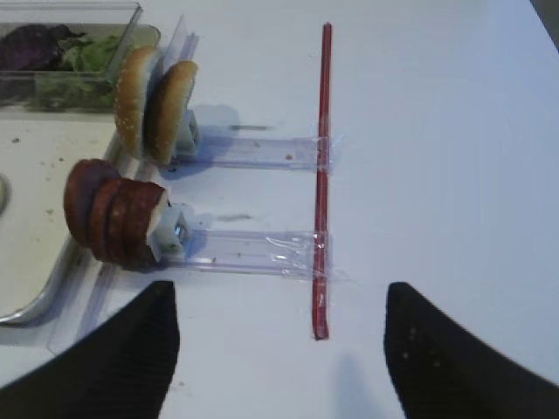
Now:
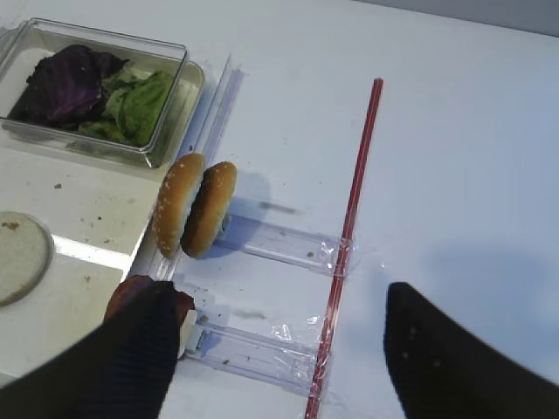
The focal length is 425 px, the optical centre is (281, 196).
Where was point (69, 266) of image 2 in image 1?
[29, 204]
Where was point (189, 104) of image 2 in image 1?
hidden
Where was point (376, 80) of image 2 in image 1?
[325, 25]
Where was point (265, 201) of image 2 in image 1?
[235, 124]
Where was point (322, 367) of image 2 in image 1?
[322, 250]
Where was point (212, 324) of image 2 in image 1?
[194, 230]
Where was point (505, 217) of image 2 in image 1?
[473, 101]
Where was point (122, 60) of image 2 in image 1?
[78, 34]
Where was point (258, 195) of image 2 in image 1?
[227, 120]
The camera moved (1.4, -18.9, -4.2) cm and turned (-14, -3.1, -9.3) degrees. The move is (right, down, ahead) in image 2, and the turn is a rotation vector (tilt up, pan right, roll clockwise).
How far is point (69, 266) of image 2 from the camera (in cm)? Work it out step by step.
In image 1: (29, 204)
Lens distortion: small
Without the rotation = (29, 204) rotated by (14, 3.1, 9.3) degrees = (61, 60)
Parallax in y = 60 - 266 = -206 px
Pixels from centre = 60 - 196 = -136 px
Depth = (focal length * move down - pixels from centre * move ahead) / parallax = (425 * (-18.9) - (-136) * (-4.2)) / (-206) = (-8032.5 - 571.2) / (-206) = -8603.7 / (-206) = 41.8 cm
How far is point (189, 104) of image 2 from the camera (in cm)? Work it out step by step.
In image 1: hidden, so can't triangulate
Estimated depth ≈ 49.5 cm
